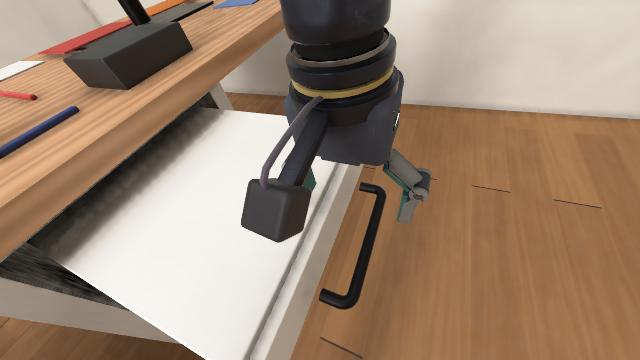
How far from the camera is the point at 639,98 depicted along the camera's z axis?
102.1cm

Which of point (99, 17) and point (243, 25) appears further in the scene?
point (99, 17)

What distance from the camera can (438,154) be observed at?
1.143m

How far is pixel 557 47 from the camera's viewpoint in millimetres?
997

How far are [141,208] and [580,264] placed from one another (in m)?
1.207

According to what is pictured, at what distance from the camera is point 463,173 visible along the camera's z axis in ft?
3.428

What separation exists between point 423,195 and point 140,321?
0.600 meters

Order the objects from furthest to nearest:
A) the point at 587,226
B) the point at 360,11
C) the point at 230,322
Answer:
the point at 587,226, the point at 230,322, the point at 360,11

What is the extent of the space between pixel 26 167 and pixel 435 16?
1.424 metres

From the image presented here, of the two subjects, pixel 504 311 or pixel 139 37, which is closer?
pixel 139 37

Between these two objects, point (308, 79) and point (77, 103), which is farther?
point (77, 103)

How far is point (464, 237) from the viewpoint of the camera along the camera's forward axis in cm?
85.9

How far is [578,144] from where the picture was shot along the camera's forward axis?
1.043 meters

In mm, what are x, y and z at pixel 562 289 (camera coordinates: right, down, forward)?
(757, 342, 708)

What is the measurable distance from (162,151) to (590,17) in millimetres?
1557

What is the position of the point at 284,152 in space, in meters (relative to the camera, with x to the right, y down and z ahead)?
(-0.055, -0.042, 0.351)

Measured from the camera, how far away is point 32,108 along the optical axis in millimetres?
395

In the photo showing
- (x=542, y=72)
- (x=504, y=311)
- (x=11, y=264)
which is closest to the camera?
(x=11, y=264)

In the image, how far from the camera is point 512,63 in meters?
1.098

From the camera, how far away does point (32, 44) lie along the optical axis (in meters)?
1.647

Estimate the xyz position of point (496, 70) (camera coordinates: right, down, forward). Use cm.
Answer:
(89.0, -55.2, 114.4)

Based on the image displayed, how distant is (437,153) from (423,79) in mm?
472

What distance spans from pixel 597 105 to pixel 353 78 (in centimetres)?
167.8
